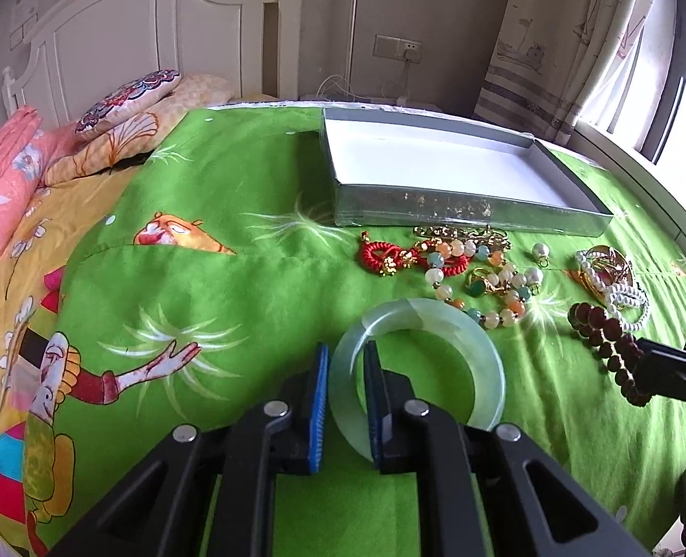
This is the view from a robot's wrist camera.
Prompt: What's the depth to pixel (571, 358), in centimetres?
Response: 14.0 centimeters

Prompt: Quick one: depth of pixel (314, 24), in centimetres?
Response: 73.7 centimeters

Prompt: Is pixel (315, 444) nearer than 20 centimeters to the camera or not?
Response: Yes

Prompt: How much depth separates pixel (290, 380) from pixel (532, 273), in centimetres?
Response: 7.3 centimeters

Prompt: Say the depth of pixel (271, 106). I need it in centimetres.
Response: 37.2 centimeters

